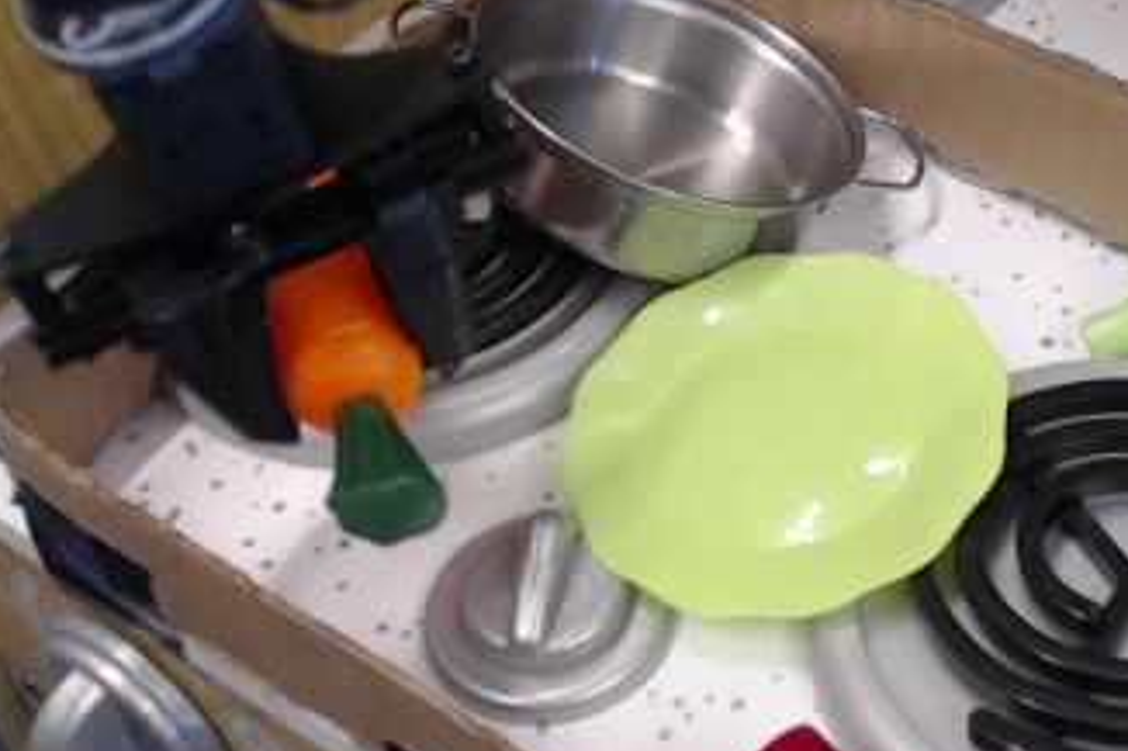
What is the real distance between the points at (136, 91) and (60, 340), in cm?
6.5
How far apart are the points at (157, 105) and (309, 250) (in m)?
0.052
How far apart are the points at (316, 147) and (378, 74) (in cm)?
2.0
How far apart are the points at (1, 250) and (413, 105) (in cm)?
8.0
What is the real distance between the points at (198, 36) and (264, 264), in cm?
6.8
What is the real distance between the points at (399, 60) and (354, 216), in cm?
3.2
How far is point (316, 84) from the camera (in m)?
0.401
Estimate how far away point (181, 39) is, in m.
0.348
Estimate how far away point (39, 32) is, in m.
0.353
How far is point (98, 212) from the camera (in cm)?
39.0
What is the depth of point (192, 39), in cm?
34.9
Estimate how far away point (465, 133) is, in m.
0.411
